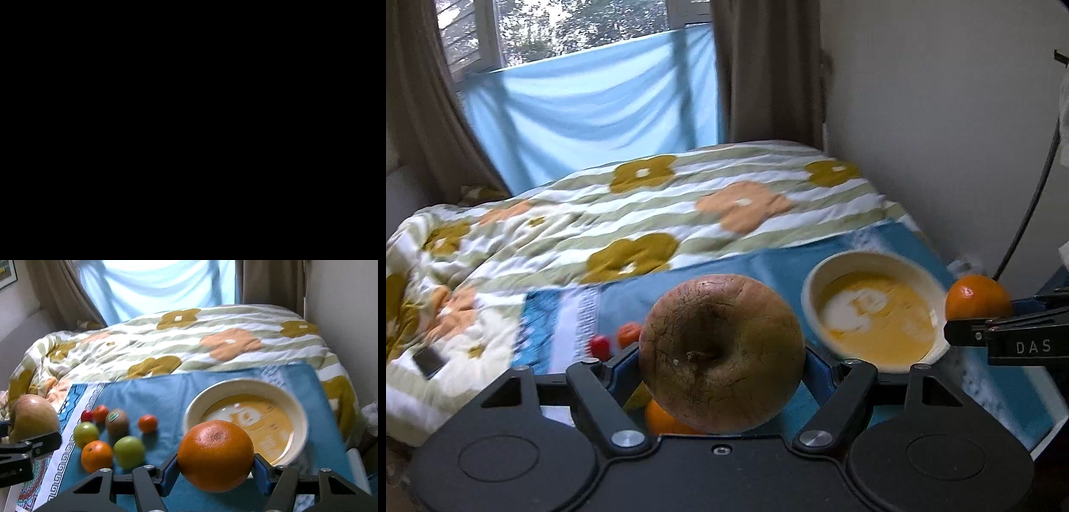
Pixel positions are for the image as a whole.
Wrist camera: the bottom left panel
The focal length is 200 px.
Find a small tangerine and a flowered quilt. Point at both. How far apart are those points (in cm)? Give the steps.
Small tangerine: at (148, 422), depth ≈ 34.4 cm
Flowered quilt: at (185, 337), depth ≈ 99.7 cm
Offset in the image plane ≈ 41.4 cm
Depth offset = 99.7 − 34.4 = 65.3 cm
Straight-line distance = √(offset in the image plane² + depth offset²) = √(41.4² + 65.3²) = 77.3 cm
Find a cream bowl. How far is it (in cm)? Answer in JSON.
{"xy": [297, 409], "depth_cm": 32.4}
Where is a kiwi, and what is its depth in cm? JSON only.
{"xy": [117, 422], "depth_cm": 34.2}
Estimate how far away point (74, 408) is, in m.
0.433
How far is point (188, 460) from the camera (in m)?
0.121
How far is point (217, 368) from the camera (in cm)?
81.1
